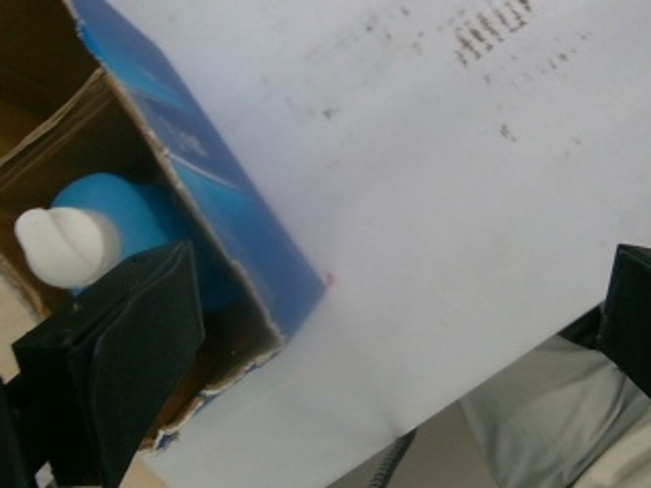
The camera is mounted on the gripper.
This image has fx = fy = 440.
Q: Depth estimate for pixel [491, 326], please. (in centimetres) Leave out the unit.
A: 35.7
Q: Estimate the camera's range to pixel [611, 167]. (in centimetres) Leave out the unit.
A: 34.1
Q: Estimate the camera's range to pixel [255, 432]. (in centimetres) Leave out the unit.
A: 38.3
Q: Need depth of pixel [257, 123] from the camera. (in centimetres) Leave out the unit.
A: 36.6
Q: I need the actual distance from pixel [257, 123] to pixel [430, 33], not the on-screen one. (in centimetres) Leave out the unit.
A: 15.7
